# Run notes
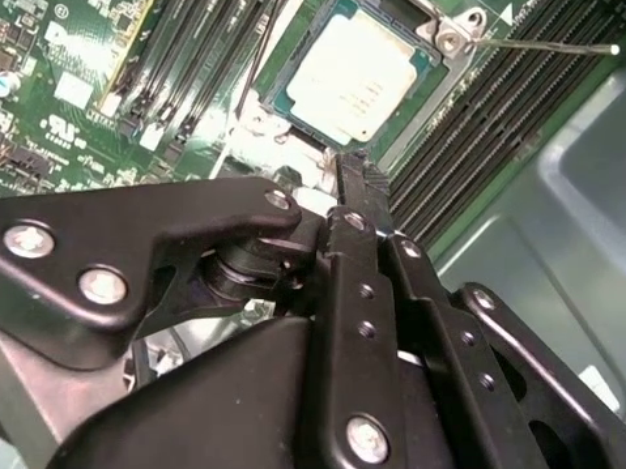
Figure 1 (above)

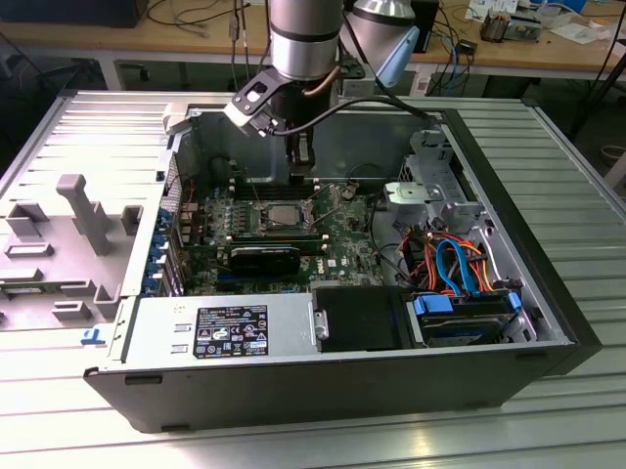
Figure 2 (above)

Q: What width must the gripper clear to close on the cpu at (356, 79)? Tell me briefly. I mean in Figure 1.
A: Somewhere near 4.1 cm.
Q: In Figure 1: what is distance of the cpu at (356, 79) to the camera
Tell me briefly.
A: Depth: 20.8 cm.
